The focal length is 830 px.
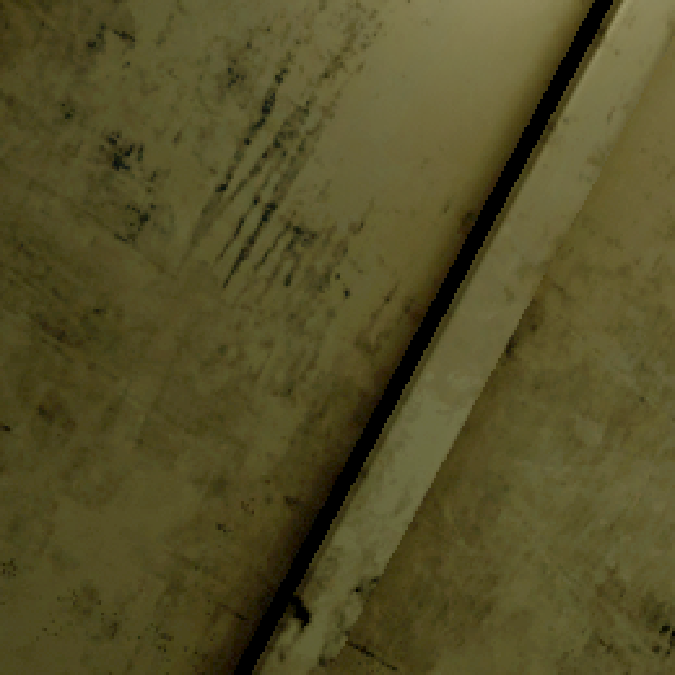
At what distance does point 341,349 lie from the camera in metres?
1.65

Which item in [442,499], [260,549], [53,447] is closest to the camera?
[53,447]

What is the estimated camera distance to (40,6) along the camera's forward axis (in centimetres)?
146

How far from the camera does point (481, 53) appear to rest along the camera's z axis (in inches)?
68.6

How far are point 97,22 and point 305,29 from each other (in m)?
0.38

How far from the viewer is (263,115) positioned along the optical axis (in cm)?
160

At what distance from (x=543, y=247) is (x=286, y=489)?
0.65 m

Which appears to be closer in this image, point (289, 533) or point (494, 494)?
point (289, 533)

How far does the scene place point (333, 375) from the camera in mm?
1644

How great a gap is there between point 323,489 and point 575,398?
0.55 m

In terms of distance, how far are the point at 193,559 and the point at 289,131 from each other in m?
0.83

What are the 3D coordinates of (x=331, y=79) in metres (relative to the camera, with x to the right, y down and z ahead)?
(-0.03, -0.47, 1.64)

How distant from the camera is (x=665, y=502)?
1.89 m

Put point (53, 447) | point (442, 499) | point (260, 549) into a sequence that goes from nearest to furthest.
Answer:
point (53, 447)
point (260, 549)
point (442, 499)

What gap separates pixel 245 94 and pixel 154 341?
48 cm

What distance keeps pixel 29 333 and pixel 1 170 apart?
0.30 metres

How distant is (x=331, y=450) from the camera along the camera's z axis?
1.64 meters

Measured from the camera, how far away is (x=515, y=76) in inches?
69.5

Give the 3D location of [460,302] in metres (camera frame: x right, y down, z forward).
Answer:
(0.21, -0.06, 1.64)

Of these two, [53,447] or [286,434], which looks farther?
[286,434]

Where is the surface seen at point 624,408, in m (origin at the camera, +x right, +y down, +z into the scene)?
(0.55, 0.16, 1.85)

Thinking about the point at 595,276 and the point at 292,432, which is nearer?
the point at 292,432

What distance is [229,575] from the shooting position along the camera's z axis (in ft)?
5.16
